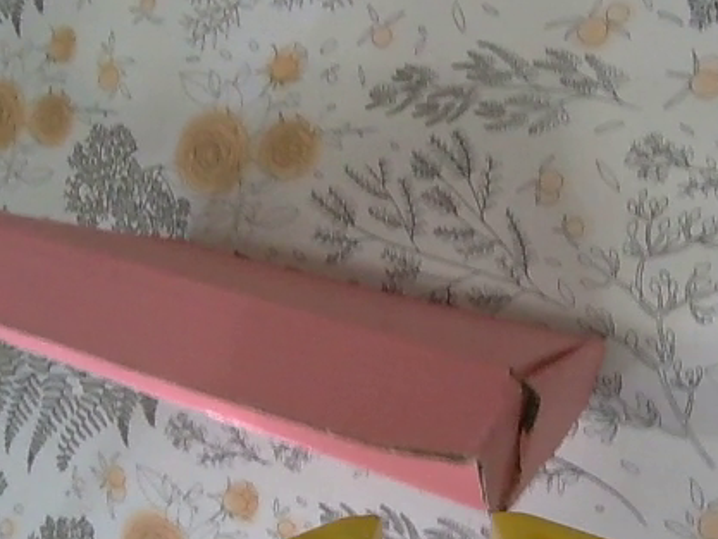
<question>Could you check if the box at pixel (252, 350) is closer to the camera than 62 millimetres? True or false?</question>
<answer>False</answer>
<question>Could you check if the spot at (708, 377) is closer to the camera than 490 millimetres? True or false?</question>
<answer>True</answer>
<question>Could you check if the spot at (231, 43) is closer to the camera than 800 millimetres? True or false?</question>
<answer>True</answer>
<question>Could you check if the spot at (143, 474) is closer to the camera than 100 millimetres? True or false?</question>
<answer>False</answer>
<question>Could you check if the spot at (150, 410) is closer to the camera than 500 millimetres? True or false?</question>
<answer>True</answer>
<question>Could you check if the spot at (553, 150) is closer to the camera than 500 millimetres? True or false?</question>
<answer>True</answer>
